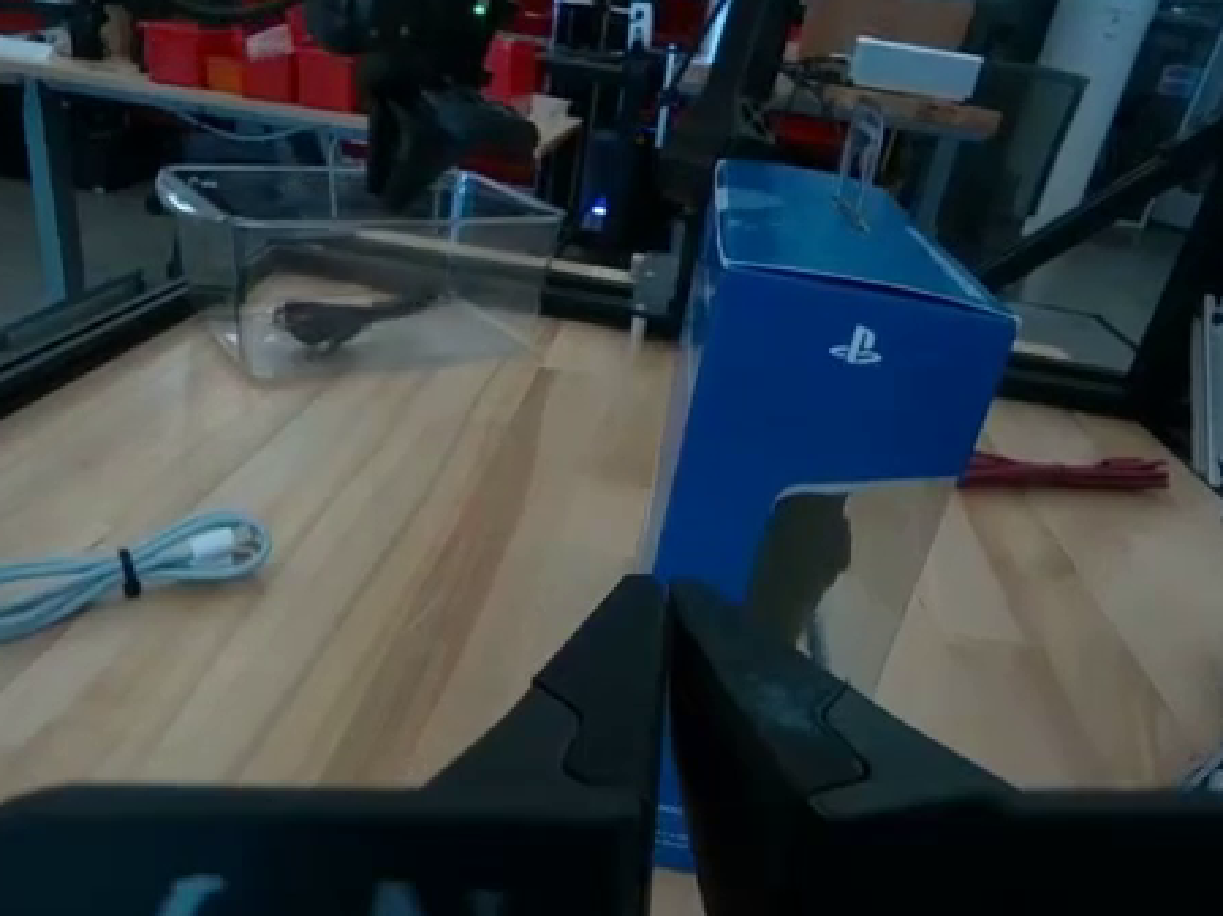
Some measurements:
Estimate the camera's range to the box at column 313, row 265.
About 53.3 cm

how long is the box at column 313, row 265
About 23.4 cm

